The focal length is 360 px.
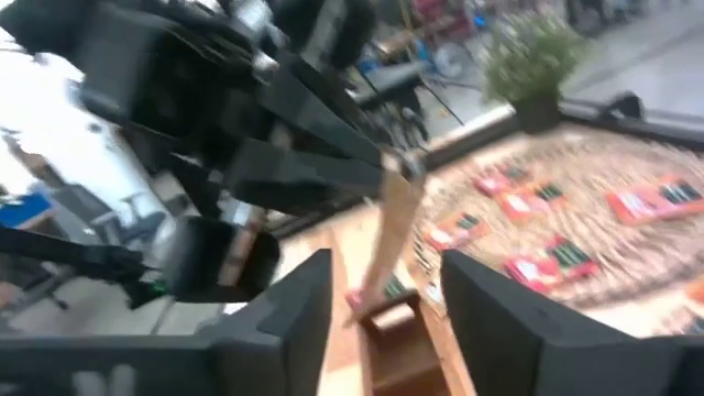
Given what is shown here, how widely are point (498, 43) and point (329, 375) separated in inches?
23.51

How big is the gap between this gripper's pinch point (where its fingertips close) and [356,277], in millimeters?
440

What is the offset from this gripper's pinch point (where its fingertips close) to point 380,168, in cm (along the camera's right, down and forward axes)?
(0.0, -3.1, 4.0)

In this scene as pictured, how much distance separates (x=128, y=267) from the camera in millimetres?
764

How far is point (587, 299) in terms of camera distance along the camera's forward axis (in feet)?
1.10

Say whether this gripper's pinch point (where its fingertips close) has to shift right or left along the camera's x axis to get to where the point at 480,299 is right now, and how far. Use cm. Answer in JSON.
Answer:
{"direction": "right", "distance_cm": 1.8}

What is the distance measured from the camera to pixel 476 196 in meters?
0.58

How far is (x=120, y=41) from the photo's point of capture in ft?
0.47

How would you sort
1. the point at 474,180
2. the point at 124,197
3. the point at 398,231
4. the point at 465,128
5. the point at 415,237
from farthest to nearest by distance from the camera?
the point at 124,197 > the point at 465,128 > the point at 474,180 > the point at 415,237 > the point at 398,231

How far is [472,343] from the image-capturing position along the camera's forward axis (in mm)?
85

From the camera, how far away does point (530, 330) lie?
62 mm

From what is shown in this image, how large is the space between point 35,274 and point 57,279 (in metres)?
0.19

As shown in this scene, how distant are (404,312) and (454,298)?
297mm

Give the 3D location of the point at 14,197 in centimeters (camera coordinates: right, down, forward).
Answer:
(-293.1, -2.3, 306.6)

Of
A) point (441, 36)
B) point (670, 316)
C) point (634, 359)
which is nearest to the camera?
point (634, 359)

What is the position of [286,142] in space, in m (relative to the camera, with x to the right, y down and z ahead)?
(-0.033, -0.028, 0.176)

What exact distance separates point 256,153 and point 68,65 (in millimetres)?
99

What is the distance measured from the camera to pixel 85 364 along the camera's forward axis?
3.6cm

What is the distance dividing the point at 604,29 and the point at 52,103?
565.6 centimetres

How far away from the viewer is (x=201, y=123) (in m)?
0.17

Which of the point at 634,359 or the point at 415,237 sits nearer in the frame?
the point at 634,359

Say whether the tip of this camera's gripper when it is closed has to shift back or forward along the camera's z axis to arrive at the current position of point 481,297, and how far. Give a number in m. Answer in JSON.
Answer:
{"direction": "back", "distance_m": 0.030}

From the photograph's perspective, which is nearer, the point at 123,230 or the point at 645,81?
the point at 645,81

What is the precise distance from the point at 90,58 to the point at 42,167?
4271 mm

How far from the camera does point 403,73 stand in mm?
1235

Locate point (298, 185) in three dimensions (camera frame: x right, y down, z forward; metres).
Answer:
(-0.025, -0.007, 0.162)

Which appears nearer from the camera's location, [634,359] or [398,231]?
[634,359]
